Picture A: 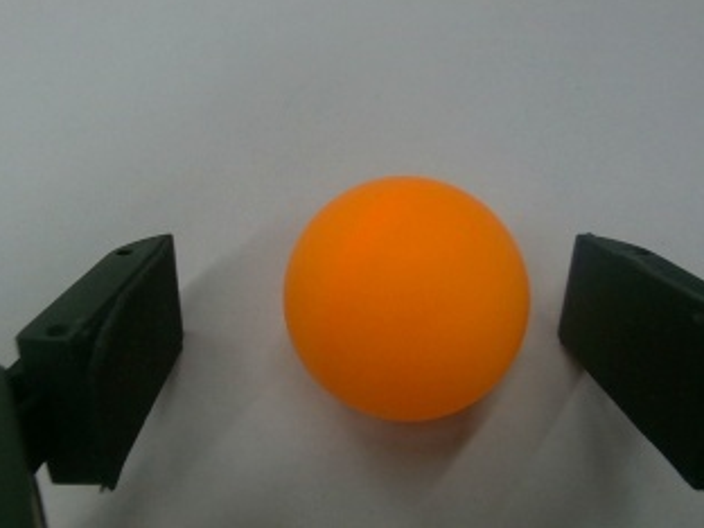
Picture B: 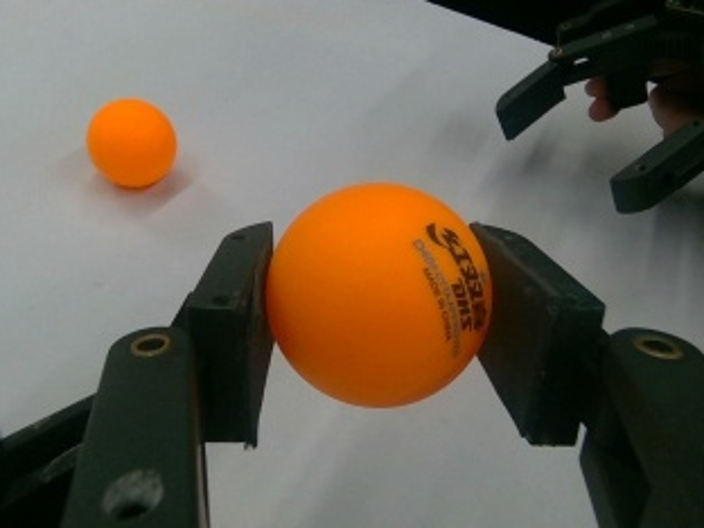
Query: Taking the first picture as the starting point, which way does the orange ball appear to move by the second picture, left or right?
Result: left
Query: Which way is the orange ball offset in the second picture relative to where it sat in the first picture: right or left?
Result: left
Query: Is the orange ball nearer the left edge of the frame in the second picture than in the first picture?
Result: yes
